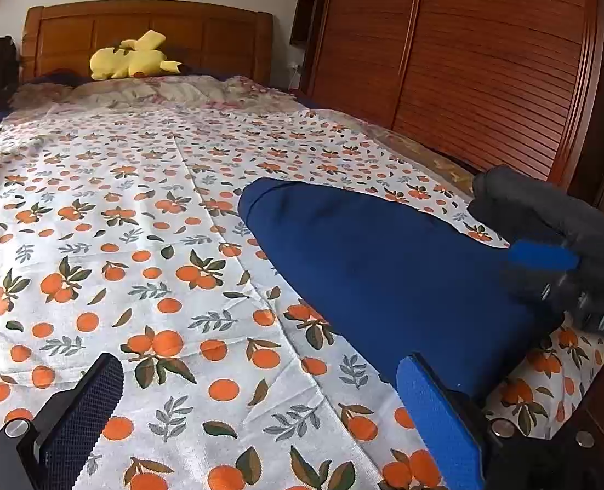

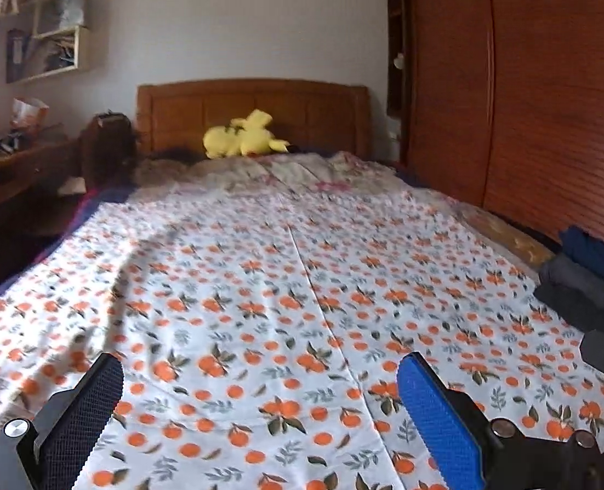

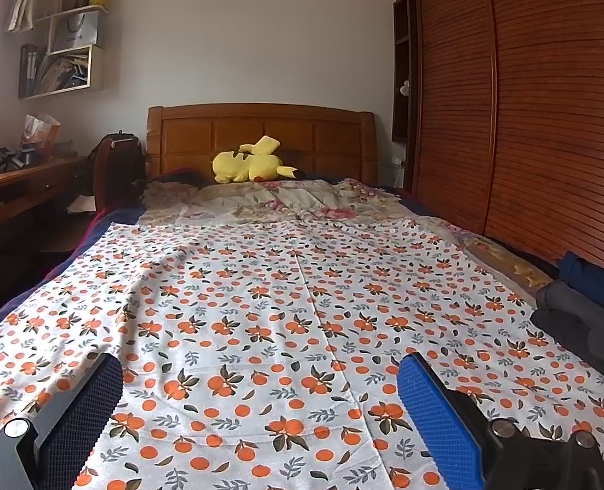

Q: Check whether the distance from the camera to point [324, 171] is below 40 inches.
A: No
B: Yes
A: A
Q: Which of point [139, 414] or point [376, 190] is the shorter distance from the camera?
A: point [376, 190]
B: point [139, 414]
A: B
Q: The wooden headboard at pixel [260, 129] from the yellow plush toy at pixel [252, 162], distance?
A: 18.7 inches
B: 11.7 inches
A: B
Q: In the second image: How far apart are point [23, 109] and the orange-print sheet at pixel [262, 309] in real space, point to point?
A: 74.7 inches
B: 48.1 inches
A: A
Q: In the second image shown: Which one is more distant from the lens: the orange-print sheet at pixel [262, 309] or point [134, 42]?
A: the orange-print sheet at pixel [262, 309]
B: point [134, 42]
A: B
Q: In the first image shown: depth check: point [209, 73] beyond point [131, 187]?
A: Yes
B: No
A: A
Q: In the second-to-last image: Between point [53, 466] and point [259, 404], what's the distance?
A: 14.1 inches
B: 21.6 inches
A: A
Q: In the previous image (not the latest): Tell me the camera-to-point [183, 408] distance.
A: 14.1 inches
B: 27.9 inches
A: A
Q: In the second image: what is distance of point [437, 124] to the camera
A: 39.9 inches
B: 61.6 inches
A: B
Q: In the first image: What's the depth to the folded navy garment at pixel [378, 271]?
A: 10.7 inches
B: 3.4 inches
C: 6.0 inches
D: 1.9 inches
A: A
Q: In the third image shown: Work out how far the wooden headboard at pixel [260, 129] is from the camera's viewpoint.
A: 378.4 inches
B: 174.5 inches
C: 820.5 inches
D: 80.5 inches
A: D
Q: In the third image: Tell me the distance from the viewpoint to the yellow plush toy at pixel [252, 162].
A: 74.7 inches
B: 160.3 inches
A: A
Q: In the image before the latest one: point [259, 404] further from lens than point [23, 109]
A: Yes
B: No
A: B
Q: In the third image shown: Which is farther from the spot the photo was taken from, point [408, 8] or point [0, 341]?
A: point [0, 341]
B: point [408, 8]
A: B
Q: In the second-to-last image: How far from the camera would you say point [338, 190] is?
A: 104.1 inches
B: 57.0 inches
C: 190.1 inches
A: B
